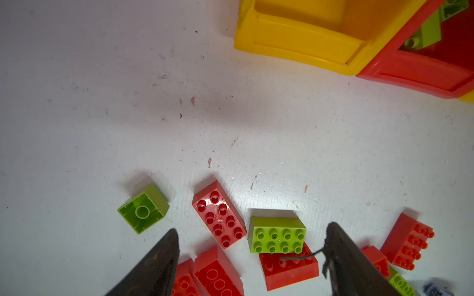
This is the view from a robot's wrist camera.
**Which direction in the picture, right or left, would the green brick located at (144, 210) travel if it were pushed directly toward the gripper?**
Right.

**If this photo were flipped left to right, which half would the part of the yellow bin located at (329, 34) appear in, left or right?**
Left.

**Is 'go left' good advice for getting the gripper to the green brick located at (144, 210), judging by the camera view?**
Yes.

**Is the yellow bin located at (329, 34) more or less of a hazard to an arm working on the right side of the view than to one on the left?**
More.

